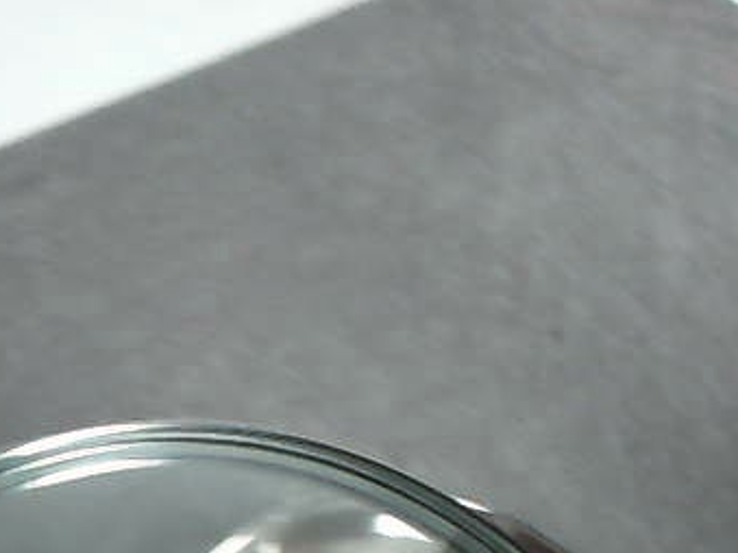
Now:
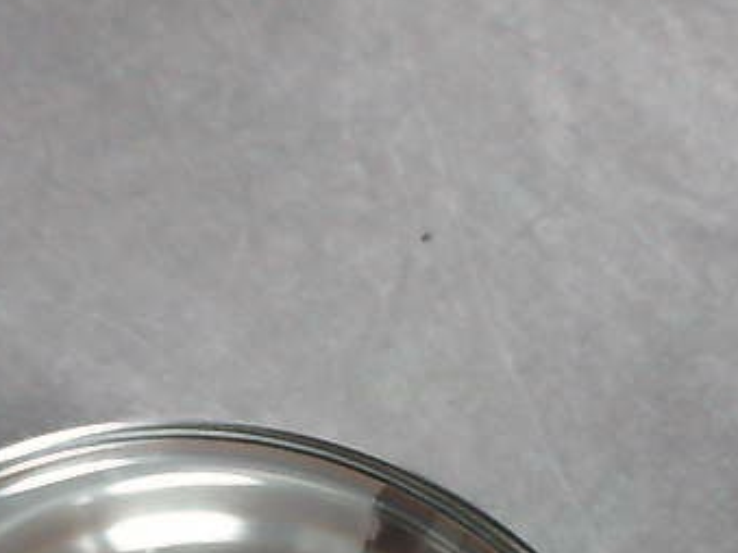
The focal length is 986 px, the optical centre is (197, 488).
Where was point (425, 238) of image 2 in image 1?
[556, 336]
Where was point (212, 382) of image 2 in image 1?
[374, 430]
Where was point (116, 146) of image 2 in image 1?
[311, 238]
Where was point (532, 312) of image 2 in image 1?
[638, 406]
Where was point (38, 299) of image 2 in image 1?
[243, 351]
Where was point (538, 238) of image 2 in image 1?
[650, 346]
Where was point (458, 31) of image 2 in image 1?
[598, 168]
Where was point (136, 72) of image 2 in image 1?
[331, 180]
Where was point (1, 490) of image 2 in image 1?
moved
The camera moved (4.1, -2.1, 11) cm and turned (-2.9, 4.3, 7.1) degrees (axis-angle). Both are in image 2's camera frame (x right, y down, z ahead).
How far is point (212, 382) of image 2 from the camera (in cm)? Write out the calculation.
Same point in image 1: (374, 430)
Lens distortion: small
With the camera's turn undone = (374, 430) rotated by (2.9, -4.3, -7.1) degrees = (288, 364)
Parallax in x = 288 - 212 = 76 px
Pixels from centre = 288 - 197 = 91 px
Depth = (focal length × move right - pixels from centre × move ahead) / parallax = (986 × 4.1 - 91 × 11) / 76 = (4042.6 - 1001) / 76 = 3041.6 / 76 = 40.0 cm
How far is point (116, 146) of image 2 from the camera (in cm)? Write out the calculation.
Same point in image 1: (311, 238)
Lens distortion: small
With the camera's turn undone = (311, 238) rotated by (2.9, -4.3, -7.1) degrees = (203, 178)
Parallax in x = 203 - 116 = 87 px
Pixels from centre = 203 - 197 = 6 px
Depth = (focal length × move right - pixels from centre × move ahead) / parallax = (986 × 4.1 - 6 × 11) / 87 = (4042.6 - 66) / 87 = 3976.6 / 87 = 45.7 cm
